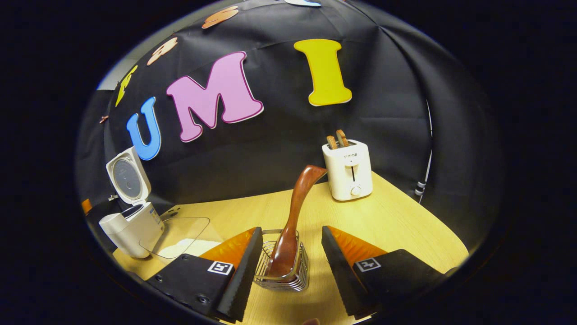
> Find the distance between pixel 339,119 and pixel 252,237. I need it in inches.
about 19.6 inches
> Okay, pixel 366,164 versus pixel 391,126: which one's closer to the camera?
pixel 366,164
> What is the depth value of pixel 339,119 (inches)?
about 18.8 inches
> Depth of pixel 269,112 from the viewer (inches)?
about 18.0 inches
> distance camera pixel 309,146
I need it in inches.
about 20.7 inches
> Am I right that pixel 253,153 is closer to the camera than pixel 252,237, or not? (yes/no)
no
